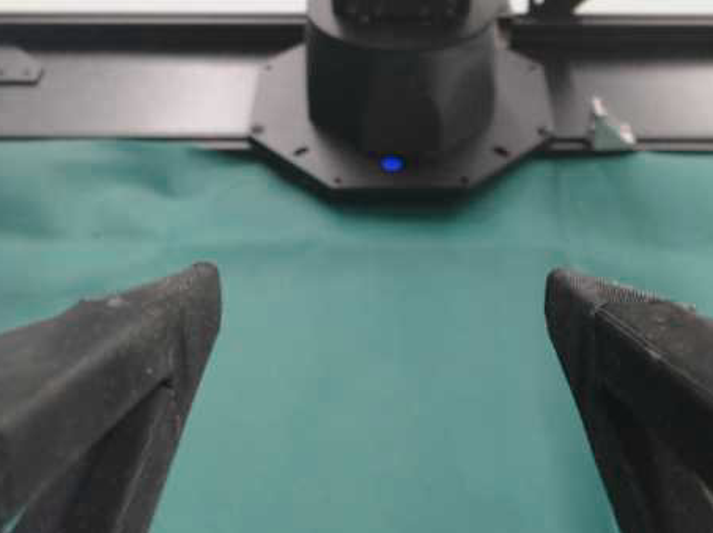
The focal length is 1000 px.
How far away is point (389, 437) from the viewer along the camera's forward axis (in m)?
0.491

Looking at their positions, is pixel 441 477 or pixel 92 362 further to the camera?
pixel 441 477

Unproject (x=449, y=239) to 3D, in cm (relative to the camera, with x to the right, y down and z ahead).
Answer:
(5.5, -1.6, 59.7)

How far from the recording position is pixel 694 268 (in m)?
0.576

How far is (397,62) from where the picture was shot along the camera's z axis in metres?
0.589

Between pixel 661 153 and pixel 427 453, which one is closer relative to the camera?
pixel 427 453

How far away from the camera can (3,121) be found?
707mm

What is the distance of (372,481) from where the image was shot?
472 millimetres

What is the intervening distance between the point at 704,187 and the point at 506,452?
0.243 metres

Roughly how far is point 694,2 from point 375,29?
38.6 cm

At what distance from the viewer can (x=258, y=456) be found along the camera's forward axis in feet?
1.588

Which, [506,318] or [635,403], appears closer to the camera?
[635,403]

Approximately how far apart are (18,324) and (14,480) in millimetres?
486

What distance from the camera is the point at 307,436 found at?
0.492 m

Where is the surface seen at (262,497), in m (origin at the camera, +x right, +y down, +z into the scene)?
(-0.044, 0.107, 0.467)

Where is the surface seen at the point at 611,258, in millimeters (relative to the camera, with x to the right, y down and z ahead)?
(149, -5, 583)

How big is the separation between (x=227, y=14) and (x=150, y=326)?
0.688 meters

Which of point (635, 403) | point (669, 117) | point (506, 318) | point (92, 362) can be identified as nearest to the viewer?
point (92, 362)

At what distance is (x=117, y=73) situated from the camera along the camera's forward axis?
752mm

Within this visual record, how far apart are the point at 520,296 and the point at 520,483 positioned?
0.411 feet

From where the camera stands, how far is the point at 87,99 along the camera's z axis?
2.382ft

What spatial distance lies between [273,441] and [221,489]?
3.6 cm

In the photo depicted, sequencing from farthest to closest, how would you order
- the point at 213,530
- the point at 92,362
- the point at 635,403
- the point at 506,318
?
the point at 506,318
the point at 213,530
the point at 635,403
the point at 92,362
